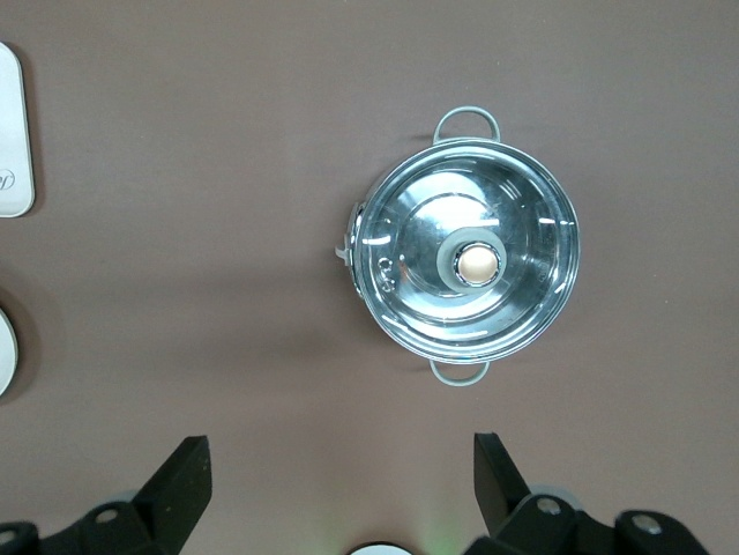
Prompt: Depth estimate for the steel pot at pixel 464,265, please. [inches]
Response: approx. 16.9 in

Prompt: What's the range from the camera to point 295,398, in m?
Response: approx. 0.645 m

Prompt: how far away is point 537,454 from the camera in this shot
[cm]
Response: approx. 66.0 cm

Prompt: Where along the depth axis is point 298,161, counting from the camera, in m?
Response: approx. 0.587 m

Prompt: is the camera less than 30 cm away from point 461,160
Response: no

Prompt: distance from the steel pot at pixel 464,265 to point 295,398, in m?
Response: approx. 0.348 m

